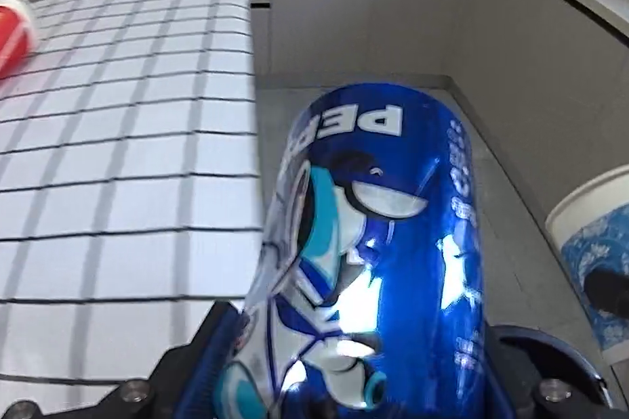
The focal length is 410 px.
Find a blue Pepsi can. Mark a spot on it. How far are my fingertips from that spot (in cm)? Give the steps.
Where the fingertips would meet: pixel (340, 312), depth ≈ 13.1 cm
Blue Pepsi can: pixel (351, 384), depth ≈ 7.4 cm
Ahead = object depth − fingertip depth = 7.4 − 13.1 = -5.7 cm
Right of the fingertips ≈ 0.2 cm
Down from the fingertips ≈ 0.0 cm
Distance = √(ahead² + right² + down²) = √((-5.7)² + 0.2² + 0.0²) = 5.7 cm
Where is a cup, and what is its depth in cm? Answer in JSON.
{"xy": [618, 222], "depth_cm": 14.5}
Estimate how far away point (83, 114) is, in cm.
24.4
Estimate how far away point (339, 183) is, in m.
0.100
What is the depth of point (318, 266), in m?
0.090
